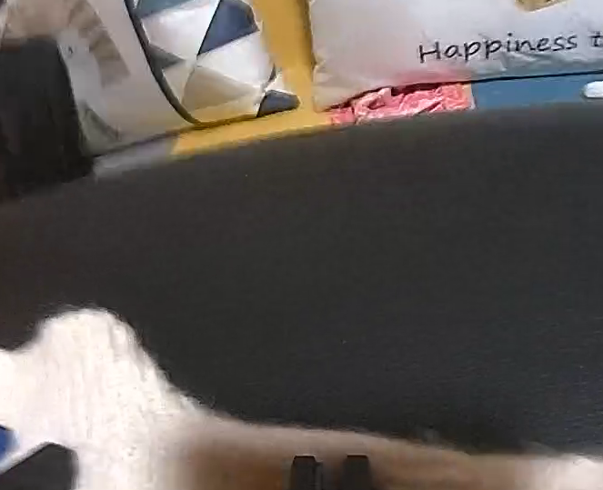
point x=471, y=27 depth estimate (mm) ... 508
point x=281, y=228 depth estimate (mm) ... 190
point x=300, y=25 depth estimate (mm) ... 653
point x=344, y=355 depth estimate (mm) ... 147
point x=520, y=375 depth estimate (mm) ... 127
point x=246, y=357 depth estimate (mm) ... 156
